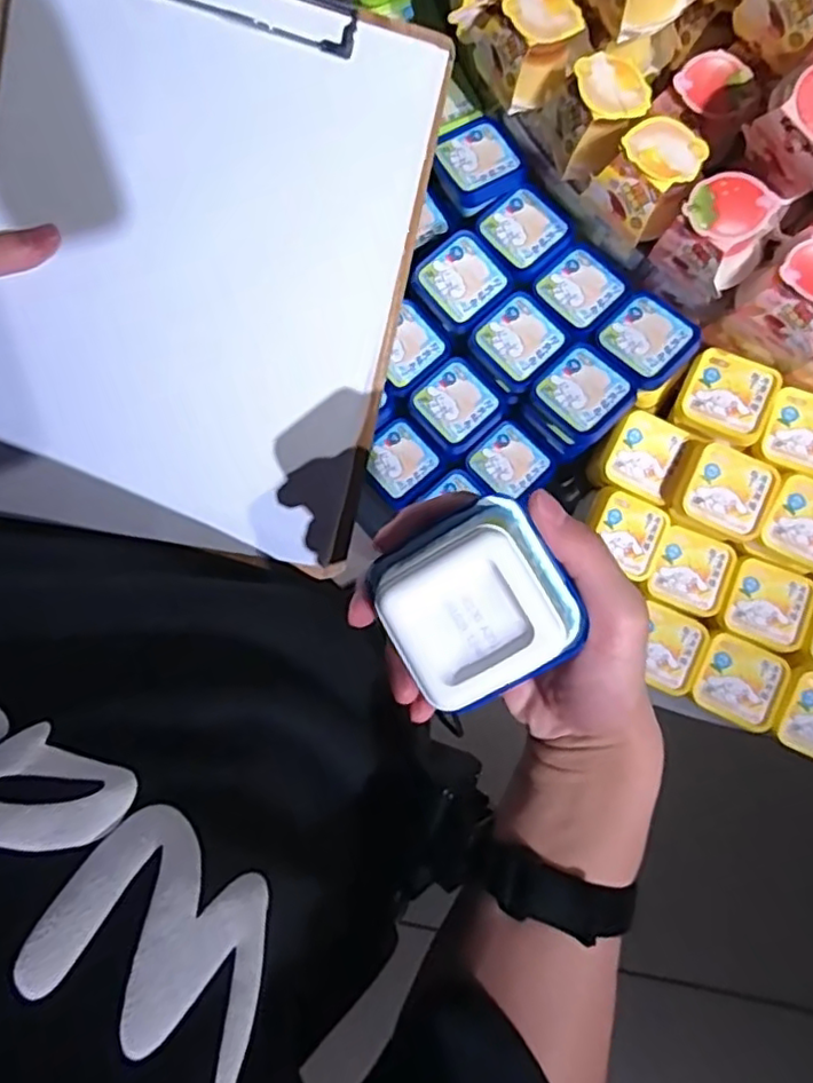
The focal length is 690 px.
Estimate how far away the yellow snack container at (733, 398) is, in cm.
61.2
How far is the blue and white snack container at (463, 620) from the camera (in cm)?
26.6
